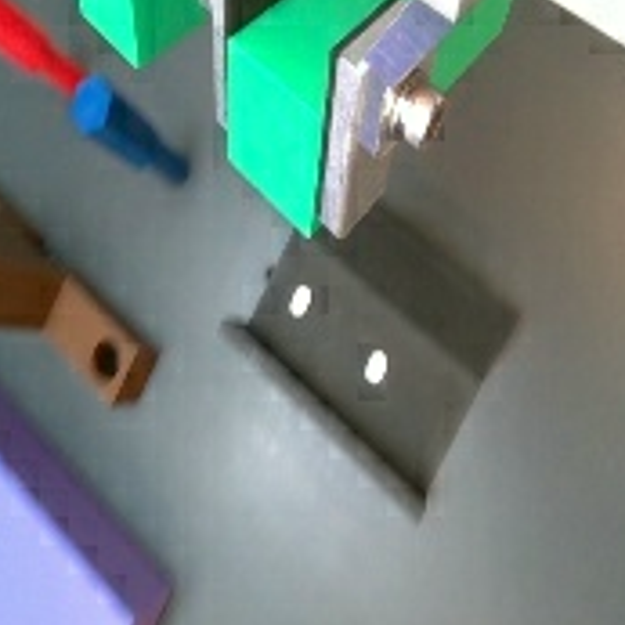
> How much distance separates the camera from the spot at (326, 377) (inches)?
12.8
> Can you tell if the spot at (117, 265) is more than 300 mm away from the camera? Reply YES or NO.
YES
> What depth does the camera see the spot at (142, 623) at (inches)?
12.0
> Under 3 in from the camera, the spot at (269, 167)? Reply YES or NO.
NO
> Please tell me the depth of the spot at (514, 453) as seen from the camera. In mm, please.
311
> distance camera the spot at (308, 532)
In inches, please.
12.9
